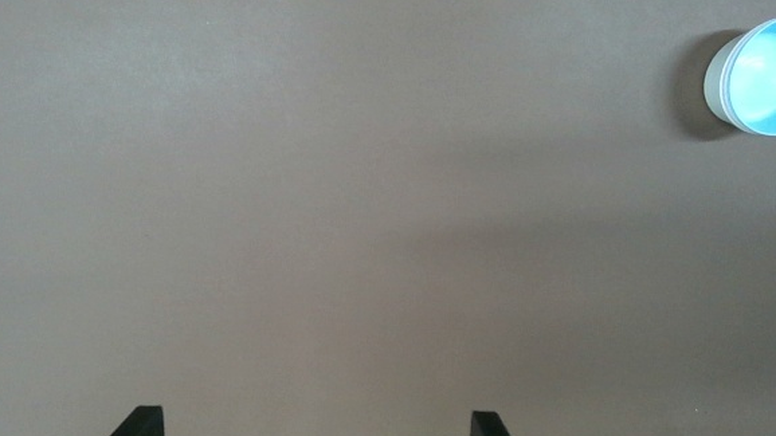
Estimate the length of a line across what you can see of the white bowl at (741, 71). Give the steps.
Actual span ≈ 9.3 cm
Opposite edges: (740, 36), (740, 128)
Apparent span = 128 − 36 = 92 px
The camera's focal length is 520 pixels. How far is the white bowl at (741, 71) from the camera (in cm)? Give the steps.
Depth = focal length × actual span ÷ apparent span = 520 × 9.3 ÷ 92 = 52.6 cm
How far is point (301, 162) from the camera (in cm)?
60.7
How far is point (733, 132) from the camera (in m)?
0.599
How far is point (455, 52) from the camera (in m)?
0.576
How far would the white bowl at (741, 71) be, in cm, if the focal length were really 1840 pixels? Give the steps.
Depth = focal length × actual span ÷ apparent span = 1840 × 9.3 ÷ 92 = 186.0 cm
